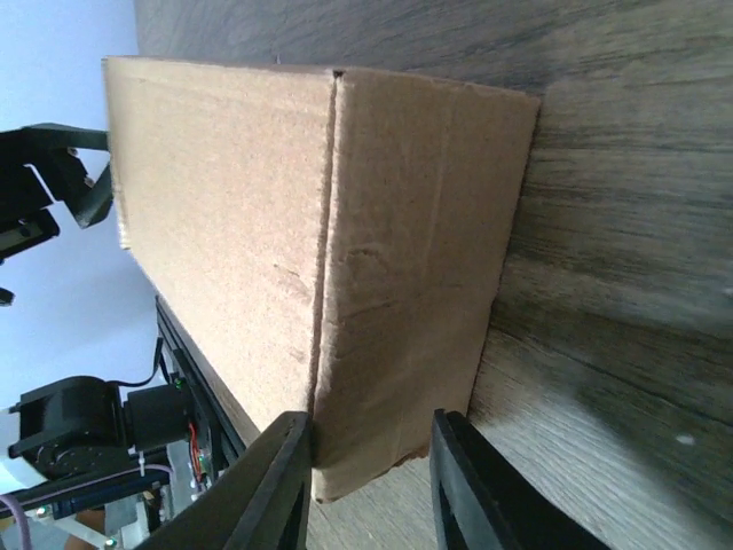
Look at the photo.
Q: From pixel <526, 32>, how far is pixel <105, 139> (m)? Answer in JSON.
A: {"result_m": 0.241}
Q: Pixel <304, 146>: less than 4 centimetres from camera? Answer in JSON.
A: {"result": false}
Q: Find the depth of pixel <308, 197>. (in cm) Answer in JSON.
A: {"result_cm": 7.8}
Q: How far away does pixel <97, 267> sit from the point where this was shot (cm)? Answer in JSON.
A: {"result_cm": 68.6}
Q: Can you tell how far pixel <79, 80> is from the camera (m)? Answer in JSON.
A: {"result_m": 0.624}
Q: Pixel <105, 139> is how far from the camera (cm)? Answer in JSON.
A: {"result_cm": 25.3}
